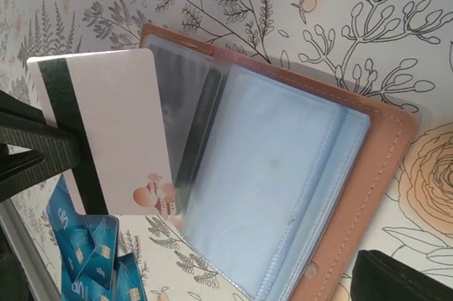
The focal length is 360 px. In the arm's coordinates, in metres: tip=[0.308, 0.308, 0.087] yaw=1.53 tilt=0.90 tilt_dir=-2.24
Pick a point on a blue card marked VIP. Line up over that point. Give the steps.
Blue card marked VIP: at (71, 227)
Spot straight below the gripper: (318, 232)
Offset right in the picture: about -0.229 m
Offset up in the picture: about -0.030 m
Picture right, in the arm's axes = (cos(yaw), sin(yaw)) = (cos(1.53), sin(1.53)) = (0.041, 0.999)
Picture up, in the arm's axes = (-sin(yaw), cos(yaw)) = (-0.999, 0.041)
Move = offset right * picture right + offset up * picture up = -0.229 * (0.041, 0.999) + (-0.030) * (-0.999, 0.041) = (0.021, -0.230) m
Target = tip + move = (0.308, 0.308) + (0.021, -0.230) = (0.329, 0.078) m
Distance to move = sqrt(0.021^2 + (-0.230)^2) = 0.231 m
Lined up already (within 0.02 m)? 0.231 >= 0.02, so no
